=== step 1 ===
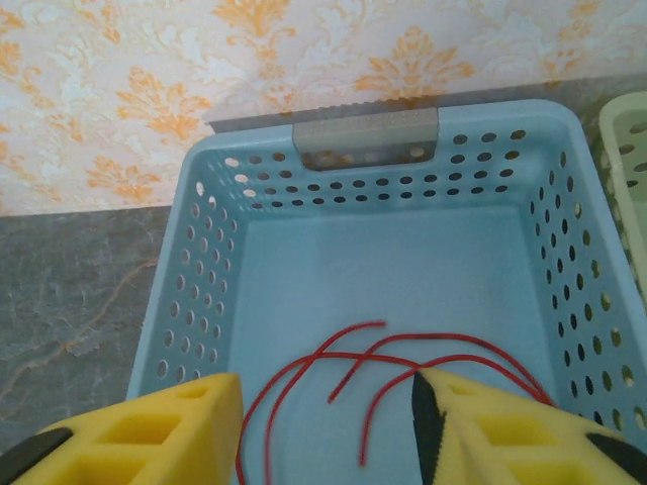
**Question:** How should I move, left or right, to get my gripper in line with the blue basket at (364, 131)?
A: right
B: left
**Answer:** A

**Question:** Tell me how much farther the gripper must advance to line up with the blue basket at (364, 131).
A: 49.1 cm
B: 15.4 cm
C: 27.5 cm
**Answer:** B

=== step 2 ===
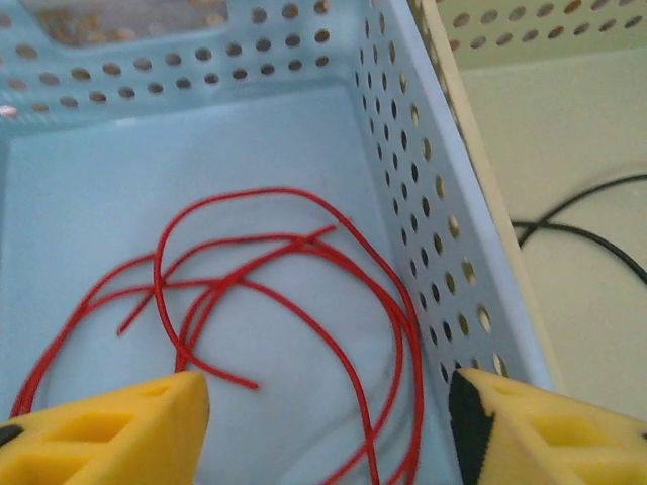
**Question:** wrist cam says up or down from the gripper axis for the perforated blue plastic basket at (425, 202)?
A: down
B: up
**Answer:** B

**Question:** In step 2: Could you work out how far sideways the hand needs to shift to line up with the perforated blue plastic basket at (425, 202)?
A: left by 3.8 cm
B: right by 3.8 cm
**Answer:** B

